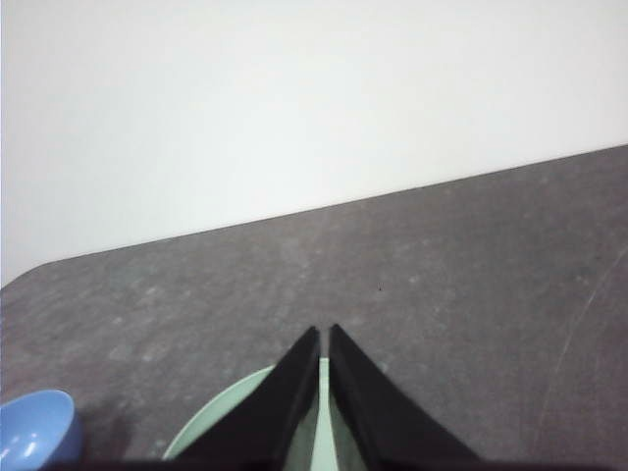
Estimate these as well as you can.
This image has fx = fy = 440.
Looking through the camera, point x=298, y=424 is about 8.3 cm away.
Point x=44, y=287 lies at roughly 84.9 cm from the camera.
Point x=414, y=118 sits 70.1 cm from the camera.
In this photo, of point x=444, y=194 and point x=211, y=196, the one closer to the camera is point x=444, y=194.
